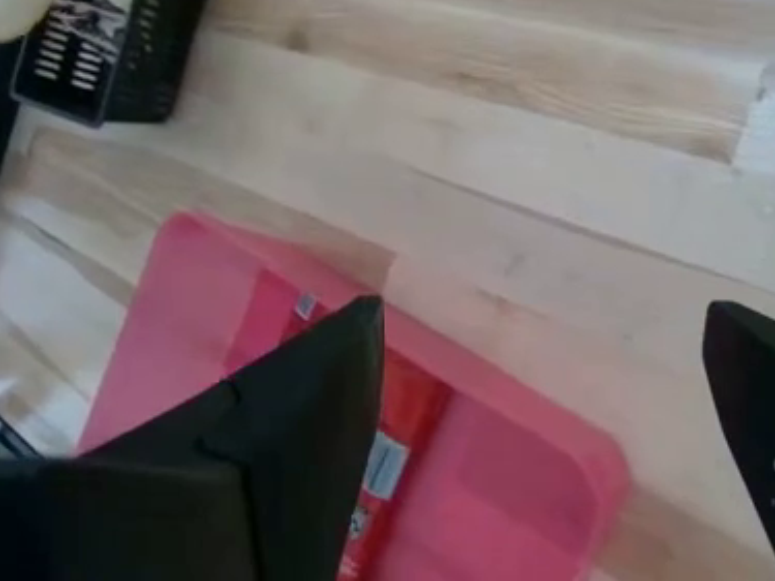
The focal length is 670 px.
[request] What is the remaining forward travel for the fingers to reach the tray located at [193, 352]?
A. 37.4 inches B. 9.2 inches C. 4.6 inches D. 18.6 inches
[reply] B
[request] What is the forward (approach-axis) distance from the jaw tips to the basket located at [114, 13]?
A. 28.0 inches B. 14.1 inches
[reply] B
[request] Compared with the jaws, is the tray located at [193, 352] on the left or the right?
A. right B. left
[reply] B
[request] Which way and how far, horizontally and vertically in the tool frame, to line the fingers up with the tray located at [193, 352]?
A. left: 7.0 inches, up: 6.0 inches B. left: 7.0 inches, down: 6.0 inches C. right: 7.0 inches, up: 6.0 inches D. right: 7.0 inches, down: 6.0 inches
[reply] B
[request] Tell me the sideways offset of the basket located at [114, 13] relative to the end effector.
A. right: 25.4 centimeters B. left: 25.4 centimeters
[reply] B
